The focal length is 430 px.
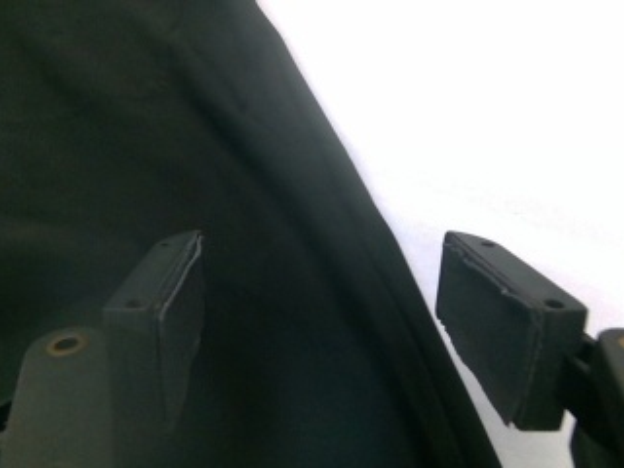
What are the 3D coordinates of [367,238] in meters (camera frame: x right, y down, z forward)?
(0.020, 0.002, 0.155)

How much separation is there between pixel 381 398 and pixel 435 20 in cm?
18.7

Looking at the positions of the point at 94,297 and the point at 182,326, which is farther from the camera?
the point at 94,297

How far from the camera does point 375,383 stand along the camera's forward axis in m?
0.128

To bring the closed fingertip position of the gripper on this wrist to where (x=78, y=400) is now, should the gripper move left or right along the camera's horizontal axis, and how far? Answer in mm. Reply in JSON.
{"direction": "left", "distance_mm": 32}

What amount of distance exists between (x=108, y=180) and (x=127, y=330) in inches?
5.34

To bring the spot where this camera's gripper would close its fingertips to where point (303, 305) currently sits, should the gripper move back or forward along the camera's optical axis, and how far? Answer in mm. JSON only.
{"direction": "forward", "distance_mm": 36}

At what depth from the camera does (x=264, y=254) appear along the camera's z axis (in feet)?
0.529

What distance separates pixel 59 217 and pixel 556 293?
0.176m

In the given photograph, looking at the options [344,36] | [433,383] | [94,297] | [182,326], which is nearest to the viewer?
[182,326]

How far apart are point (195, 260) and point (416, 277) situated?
0.085 metres

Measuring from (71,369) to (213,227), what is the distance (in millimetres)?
111

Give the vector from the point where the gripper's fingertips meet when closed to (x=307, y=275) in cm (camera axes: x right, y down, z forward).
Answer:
(-0.3, 0.9, 4.1)

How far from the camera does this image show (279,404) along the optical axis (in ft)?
0.418

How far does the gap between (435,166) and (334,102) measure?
0.182 feet

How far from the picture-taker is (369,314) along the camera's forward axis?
0.458 feet

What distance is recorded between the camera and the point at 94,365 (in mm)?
60

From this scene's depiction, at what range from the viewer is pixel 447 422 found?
0.391 feet

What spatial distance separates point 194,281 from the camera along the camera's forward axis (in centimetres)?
8.4

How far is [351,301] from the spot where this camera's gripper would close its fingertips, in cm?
3.7

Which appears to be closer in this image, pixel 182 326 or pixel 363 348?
pixel 182 326

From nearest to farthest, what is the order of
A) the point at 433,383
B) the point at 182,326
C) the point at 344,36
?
the point at 182,326
the point at 433,383
the point at 344,36

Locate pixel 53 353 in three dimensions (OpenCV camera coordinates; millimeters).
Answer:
(-39, 18, 62)

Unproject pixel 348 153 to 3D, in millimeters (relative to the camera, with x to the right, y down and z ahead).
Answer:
(15, -34, 181)

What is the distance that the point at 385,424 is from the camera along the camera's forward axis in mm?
120

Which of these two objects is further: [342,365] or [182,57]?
[182,57]

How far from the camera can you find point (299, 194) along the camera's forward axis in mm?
167
